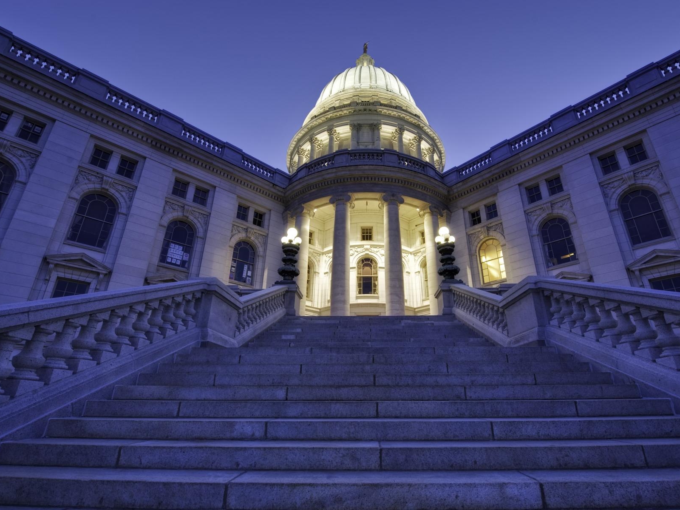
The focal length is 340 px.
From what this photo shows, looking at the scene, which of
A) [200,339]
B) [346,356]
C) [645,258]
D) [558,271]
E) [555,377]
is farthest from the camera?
[558,271]

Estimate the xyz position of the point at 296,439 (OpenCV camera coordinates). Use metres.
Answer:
(-0.45, 1.96, 3.60)

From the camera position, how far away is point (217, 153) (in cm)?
2263

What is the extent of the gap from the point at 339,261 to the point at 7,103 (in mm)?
17192

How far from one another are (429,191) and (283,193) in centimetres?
1043

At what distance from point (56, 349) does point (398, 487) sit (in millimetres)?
4652

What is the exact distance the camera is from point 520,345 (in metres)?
7.23

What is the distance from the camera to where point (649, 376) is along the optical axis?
427 centimetres

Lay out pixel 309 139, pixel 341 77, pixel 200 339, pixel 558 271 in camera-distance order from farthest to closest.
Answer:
pixel 341 77, pixel 309 139, pixel 558 271, pixel 200 339

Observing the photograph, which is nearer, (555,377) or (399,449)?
(399,449)

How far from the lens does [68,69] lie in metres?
18.3

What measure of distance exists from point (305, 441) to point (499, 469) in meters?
1.88

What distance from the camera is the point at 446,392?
4.49 meters

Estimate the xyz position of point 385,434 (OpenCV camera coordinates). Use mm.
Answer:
(490, 1886, 3506)

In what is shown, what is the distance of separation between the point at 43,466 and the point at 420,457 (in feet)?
11.6

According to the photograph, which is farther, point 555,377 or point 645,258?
point 645,258

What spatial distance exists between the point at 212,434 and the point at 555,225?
20.5 m

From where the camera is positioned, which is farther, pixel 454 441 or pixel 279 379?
pixel 279 379

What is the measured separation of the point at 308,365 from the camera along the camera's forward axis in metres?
5.88

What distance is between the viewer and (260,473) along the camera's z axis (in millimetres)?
2962

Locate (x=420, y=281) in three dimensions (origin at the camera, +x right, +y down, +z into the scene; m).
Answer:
(6.64, 2.19, 27.00)

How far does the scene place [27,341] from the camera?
14.4 feet

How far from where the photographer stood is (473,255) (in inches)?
849
